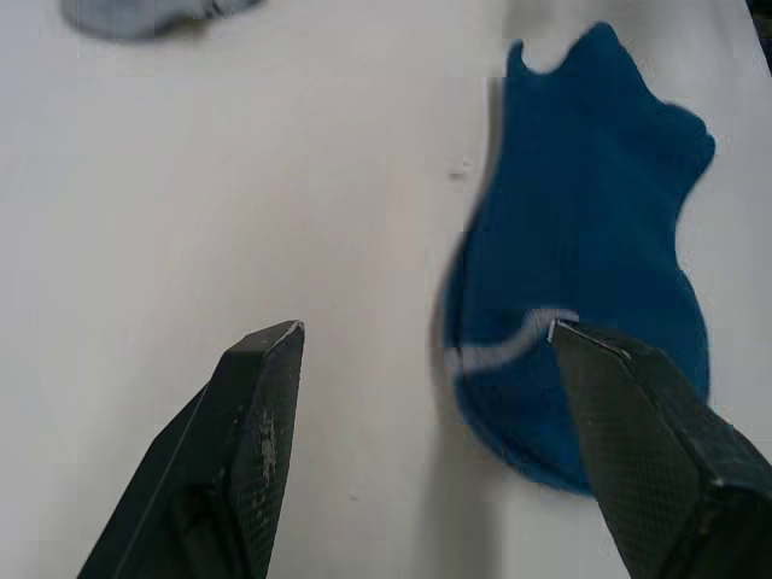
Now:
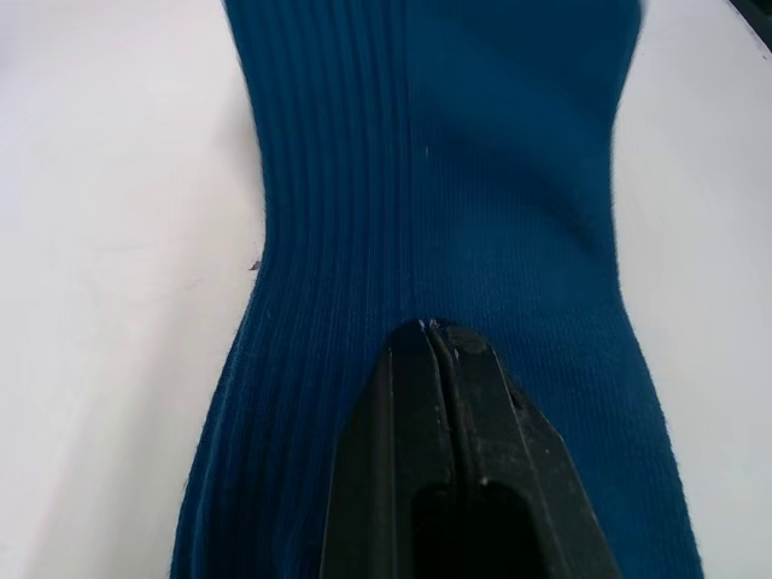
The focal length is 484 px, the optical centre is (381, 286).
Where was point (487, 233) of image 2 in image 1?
[605, 207]
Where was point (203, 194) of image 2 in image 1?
[428, 146]
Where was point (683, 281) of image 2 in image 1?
[707, 264]
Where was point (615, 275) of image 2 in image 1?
[669, 250]
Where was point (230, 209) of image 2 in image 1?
[447, 159]
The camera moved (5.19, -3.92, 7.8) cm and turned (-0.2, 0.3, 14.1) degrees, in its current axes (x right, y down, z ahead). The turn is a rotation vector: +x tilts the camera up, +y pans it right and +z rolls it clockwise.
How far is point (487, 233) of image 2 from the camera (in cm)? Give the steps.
Same point in image 1: (605, 207)
Lens distortion: small
Without the rotation = (605, 207) rotated by (0.2, -0.3, -14.1) degrees = (576, 154)
Parallax in x = 576 - 487 = 89 px
Pixels from centre = 576 - 381 = 195 px
Depth = (focal length * move right - pixels from centre * move ahead) / parallax = (484 * 5.19 - 195 * 7.8) / 89 = (2511.96 - 1521) / 89 = 990.96 / 89 = 11.1 cm
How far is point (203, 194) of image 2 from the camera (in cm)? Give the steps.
Same point in image 1: (428, 146)
Lens distortion: small
Without the rotation = (428, 146) rotated by (0.2, -0.3, -14.1) degrees = (390, 137)
Parallax in x = 390 - 203 = 187 px
Pixels from centre = 390 - 381 = 9 px
Depth = (focal length * move right - pixels from centre * move ahead) / parallax = (484 * 5.19 - 9 * 7.8) / 187 = (2511.96 - 70.2) / 187 = 2441.76 / 187 = 13.1 cm
